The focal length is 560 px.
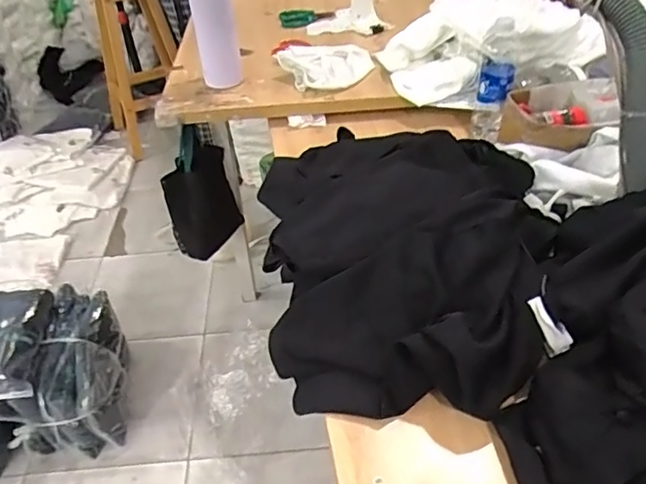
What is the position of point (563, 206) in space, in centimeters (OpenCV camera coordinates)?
(35.0, -5.2, 81.2)

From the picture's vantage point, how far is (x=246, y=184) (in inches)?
91.06

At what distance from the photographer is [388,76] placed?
1153 mm

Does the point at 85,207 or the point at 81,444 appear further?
the point at 85,207

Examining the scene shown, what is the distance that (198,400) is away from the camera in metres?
1.433

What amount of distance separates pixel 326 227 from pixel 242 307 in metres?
0.960

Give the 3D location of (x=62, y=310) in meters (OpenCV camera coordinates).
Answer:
(-0.658, 0.172, 1.406)

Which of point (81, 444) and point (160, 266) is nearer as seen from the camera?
point (81, 444)

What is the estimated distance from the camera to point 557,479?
0.512 metres

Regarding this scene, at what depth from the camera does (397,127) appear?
105.8 centimetres

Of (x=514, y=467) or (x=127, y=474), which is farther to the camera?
(x=127, y=474)

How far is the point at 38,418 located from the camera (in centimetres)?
127.3

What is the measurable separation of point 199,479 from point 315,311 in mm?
849

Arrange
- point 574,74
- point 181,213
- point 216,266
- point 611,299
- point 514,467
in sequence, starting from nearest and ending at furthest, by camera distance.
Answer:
point 514,467
point 611,299
point 574,74
point 181,213
point 216,266

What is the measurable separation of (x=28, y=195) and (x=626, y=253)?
2.059 metres

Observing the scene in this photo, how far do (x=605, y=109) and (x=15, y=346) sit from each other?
4.320 ft

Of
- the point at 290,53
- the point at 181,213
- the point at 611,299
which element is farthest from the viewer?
the point at 181,213

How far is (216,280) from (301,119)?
0.834 metres

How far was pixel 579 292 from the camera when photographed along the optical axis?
653mm

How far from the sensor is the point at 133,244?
76.61 inches

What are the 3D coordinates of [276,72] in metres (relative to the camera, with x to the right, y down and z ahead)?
(-0.102, -0.370, 1.213)

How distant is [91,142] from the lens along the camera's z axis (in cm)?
240.4

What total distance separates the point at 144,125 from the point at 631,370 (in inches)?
88.33
